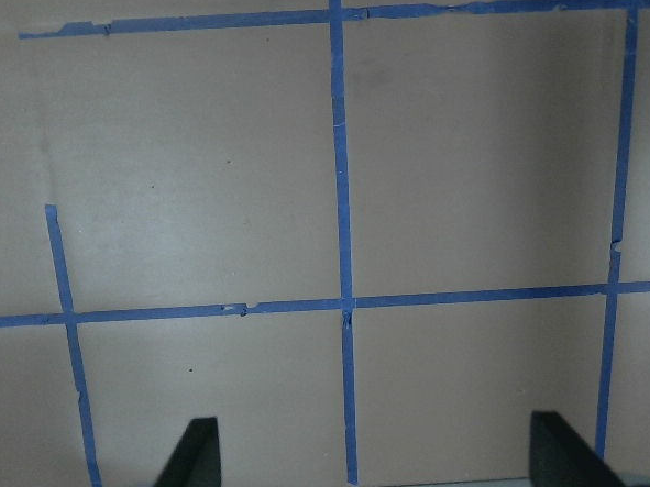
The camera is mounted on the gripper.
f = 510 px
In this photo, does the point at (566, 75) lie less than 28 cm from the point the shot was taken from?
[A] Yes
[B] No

B

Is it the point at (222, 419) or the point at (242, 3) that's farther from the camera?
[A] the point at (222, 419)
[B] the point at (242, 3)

A

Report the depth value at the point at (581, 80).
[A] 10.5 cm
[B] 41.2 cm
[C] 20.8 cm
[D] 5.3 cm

B

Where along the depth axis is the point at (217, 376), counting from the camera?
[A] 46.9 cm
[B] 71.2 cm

A

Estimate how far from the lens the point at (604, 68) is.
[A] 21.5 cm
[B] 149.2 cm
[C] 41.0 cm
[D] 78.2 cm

C

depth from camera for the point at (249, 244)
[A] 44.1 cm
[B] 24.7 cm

A

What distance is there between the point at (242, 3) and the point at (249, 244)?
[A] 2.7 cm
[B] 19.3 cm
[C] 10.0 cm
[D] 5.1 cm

B

